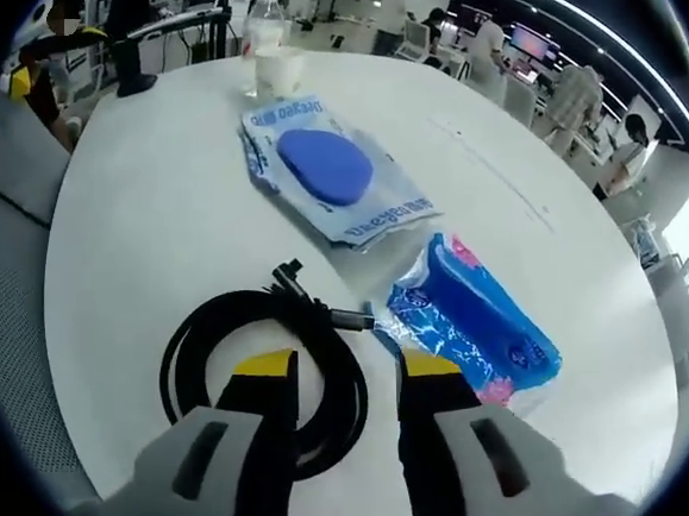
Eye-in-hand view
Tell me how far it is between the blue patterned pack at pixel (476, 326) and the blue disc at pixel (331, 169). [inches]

About 6.7 inches apart.

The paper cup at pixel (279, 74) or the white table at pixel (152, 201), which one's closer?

The white table sits closer.

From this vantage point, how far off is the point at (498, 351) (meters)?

Depth: 0.135 meters.

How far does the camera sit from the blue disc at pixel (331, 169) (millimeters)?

Around 212 millimeters.

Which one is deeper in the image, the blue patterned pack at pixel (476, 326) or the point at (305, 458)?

The blue patterned pack at pixel (476, 326) is further.

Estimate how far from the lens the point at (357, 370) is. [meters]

0.129 meters from the camera.

